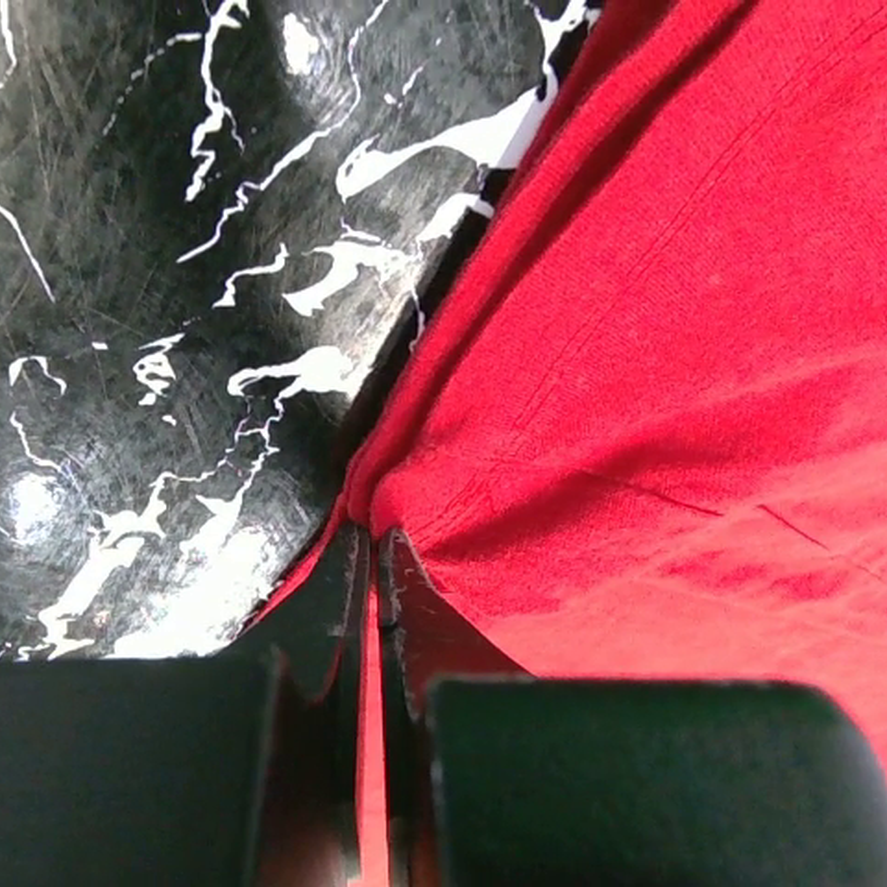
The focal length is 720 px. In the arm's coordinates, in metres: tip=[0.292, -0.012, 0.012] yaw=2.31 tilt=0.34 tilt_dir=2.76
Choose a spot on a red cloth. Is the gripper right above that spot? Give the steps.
Red cloth: at (671, 442)
Going straight down, the gripper lands at: (372, 534)
Offset right in the image: about 0.065 m
Offset up in the image: about 0.014 m
Image right, in the arm's axes = (cos(yaw), sin(yaw)) = (cos(2.31), sin(2.31)) = (-0.674, 0.739)
Image up, in the arm's axes = (-sin(yaw), cos(yaw)) = (-0.739, -0.674)
Move = offset right * image right + offset up * image up = 0.065 * (-0.674, 0.739) + 0.014 * (-0.739, -0.674) = (-0.054, 0.039) m
New position = tip + move = (0.292, -0.012) + (-0.054, 0.039) = (0.238, 0.027) m
Distance to move = sqrt((-0.054)^2 + 0.039^2) = 0.067 m
Lined up (within 0.02 m)? 0.067 >= 0.02, so no
